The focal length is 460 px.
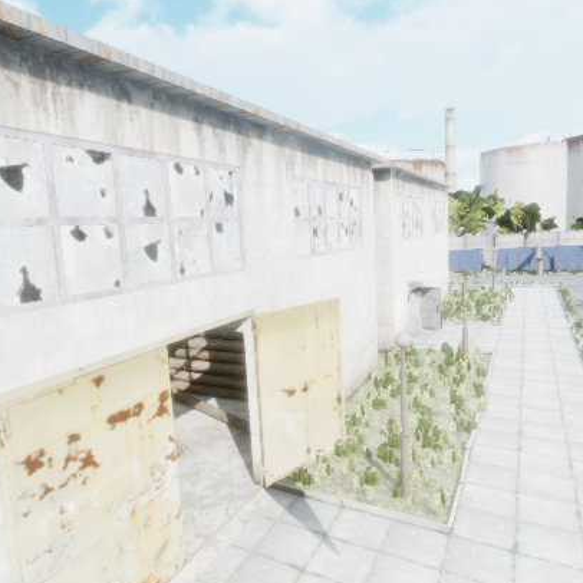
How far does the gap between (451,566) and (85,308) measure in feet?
23.5

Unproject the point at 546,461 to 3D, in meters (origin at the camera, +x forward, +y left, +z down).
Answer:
(11.33, -5.79, 3.94)

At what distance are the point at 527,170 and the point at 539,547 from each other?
273 ft

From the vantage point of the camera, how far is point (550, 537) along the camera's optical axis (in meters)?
8.65

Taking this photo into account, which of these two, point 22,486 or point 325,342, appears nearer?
point 22,486

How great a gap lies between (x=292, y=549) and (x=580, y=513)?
5.55 metres

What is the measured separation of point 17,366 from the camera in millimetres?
4916

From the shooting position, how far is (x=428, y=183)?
27829 millimetres

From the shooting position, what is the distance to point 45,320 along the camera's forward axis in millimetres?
5232

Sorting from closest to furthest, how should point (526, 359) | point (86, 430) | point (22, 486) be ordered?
point (22, 486) → point (86, 430) → point (526, 359)

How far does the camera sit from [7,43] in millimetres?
4792

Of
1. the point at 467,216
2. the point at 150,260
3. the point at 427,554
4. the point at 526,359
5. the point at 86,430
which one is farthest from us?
the point at 467,216

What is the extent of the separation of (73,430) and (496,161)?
89176 mm

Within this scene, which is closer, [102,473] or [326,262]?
[102,473]

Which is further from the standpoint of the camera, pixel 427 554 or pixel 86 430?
pixel 427 554

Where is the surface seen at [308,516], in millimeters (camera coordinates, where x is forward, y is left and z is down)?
(9230, -283, 4488)

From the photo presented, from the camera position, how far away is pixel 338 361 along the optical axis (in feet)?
37.9

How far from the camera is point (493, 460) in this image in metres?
11.4

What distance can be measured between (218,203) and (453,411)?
12579 mm

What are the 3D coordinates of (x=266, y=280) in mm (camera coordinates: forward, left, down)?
(10235, 607, -233)

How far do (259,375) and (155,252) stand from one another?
14499 mm

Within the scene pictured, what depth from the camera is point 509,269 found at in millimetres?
48018

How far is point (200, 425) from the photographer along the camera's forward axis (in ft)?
44.1
